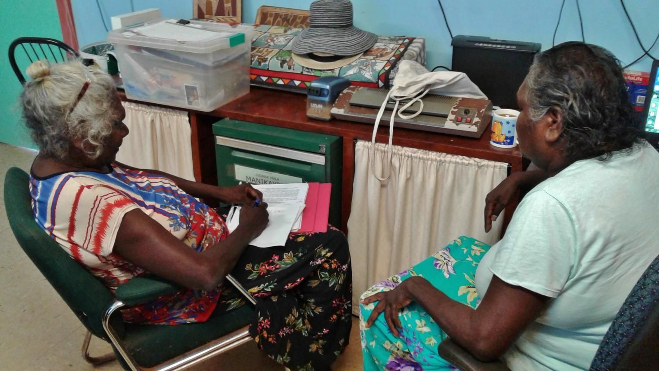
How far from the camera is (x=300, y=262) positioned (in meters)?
1.44

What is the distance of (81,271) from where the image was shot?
1.17 metres

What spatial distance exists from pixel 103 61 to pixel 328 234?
1.43 meters

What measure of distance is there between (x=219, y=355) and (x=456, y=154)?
3.75ft

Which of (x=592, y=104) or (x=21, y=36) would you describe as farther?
(x=21, y=36)

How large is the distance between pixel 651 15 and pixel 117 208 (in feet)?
6.15

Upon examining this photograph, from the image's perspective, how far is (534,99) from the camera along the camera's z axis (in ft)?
3.12

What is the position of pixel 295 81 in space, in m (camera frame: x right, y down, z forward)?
(-0.14, -0.42, 2.04)

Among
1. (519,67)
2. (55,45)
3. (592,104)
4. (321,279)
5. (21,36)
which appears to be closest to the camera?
(592,104)

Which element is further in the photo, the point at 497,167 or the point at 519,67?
the point at 519,67

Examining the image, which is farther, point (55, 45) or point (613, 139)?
point (55, 45)

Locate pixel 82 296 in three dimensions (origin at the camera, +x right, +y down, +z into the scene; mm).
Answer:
(-581, 261, 1176)

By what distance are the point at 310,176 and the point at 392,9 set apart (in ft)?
2.89

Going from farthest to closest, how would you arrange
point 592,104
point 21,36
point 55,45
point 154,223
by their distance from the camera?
1. point 21,36
2. point 55,45
3. point 154,223
4. point 592,104

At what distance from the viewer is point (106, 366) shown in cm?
180

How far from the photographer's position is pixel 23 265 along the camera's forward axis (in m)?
2.34

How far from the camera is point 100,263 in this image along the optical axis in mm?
1203

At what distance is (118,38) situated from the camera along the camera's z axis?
6.29 ft

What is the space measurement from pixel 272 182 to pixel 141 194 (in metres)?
0.61

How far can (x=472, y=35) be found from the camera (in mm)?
2057

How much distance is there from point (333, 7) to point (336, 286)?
42.7 inches

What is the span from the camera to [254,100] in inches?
79.9

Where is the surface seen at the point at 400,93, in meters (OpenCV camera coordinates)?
(0.24, -0.31, 1.69)
